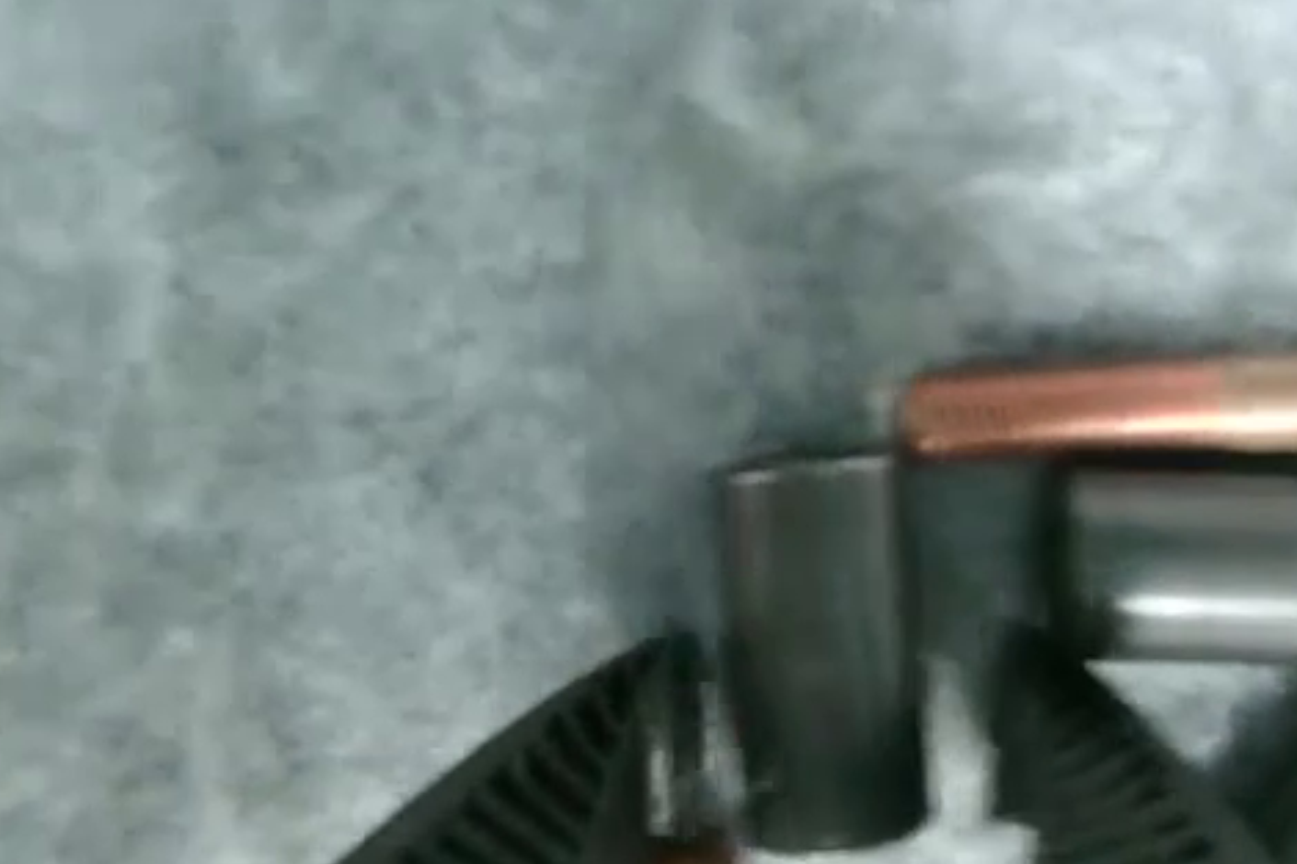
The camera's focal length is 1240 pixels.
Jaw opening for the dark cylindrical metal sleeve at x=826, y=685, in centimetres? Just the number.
1.6

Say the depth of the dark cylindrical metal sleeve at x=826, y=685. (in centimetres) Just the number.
10.7

